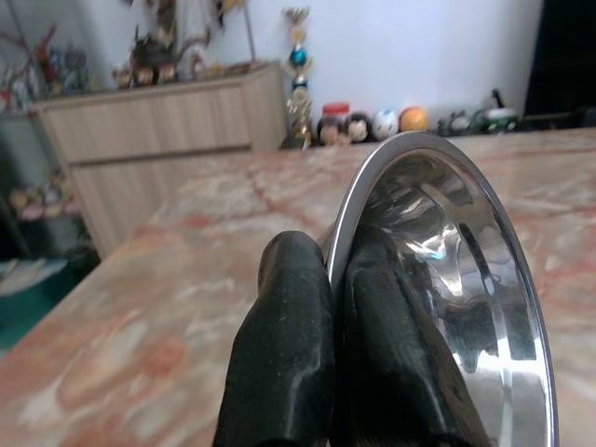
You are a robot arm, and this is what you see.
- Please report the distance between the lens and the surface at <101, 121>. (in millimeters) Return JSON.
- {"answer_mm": 1040}
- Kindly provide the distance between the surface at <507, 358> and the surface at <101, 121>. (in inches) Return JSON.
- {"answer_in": 44.7}
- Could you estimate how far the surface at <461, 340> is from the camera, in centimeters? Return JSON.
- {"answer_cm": 18.2}
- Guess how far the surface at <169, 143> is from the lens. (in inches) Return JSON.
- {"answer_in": 41.3}
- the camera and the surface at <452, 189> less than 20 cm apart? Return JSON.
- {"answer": true}
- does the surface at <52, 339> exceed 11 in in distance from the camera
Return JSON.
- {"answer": true}
